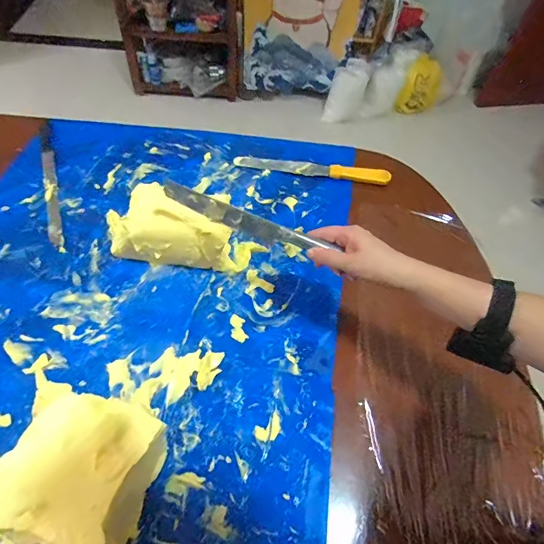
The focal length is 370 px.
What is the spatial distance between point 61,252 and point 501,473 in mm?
738

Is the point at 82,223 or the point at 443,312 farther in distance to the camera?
the point at 82,223

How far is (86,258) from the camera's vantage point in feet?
2.03

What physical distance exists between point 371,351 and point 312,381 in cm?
11.1

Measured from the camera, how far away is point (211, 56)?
195.0cm

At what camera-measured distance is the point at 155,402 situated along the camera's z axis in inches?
19.21

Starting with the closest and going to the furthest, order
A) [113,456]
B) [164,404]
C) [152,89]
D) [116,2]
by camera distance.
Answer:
[113,456] < [164,404] < [116,2] < [152,89]

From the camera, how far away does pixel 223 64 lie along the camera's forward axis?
1.99 metres

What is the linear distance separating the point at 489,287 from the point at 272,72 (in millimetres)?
2021

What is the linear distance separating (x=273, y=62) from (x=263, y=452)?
2069 mm

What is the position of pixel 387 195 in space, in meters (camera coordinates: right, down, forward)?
(0.241, -0.159, 0.766)

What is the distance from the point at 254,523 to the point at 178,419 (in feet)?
0.50

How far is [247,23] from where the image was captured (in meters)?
1.86

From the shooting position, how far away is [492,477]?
0.49 meters

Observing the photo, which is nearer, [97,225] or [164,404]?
[164,404]

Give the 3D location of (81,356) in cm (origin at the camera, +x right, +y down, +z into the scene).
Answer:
(-26.6, 11.8, 51.5)

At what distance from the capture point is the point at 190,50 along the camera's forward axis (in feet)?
6.31

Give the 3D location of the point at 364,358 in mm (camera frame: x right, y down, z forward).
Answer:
(143, 134, 565)

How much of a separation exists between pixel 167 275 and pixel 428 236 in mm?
528

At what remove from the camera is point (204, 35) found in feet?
6.14

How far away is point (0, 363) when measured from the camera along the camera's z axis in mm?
511

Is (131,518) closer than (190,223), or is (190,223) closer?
(131,518)

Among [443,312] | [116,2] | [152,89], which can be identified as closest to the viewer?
[443,312]
